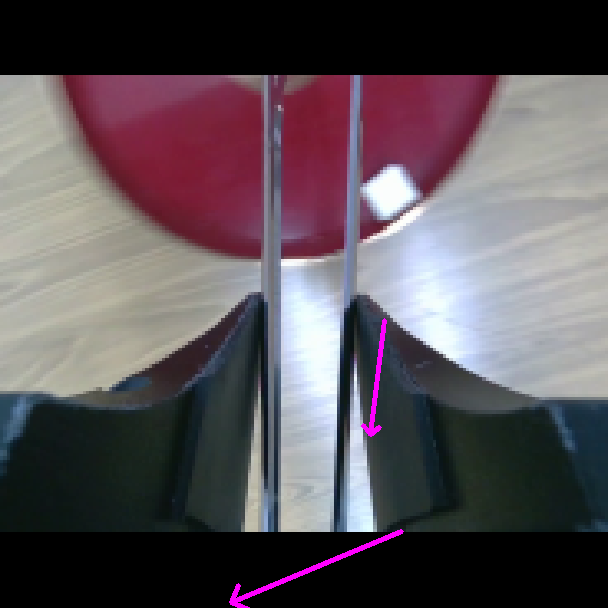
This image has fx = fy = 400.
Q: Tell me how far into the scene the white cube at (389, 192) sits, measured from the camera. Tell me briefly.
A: Close to 28.0 centimeters.
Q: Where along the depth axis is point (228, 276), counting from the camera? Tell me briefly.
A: That's 30.8 centimeters.
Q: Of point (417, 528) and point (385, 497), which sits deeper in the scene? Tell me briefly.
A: Point (385, 497) is further away.
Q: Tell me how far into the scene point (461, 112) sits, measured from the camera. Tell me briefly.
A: 27.0 centimeters or so.
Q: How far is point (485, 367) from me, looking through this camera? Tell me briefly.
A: Estimated at 30.2 centimeters.
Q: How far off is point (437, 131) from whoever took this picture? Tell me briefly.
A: About 27.6 centimeters.
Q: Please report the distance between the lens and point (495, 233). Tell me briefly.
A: Looks like 28.9 centimeters.
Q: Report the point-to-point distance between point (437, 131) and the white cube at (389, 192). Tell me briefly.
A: About 5.4 centimeters apart.
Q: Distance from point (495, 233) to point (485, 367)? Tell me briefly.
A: Around 10.0 centimeters.
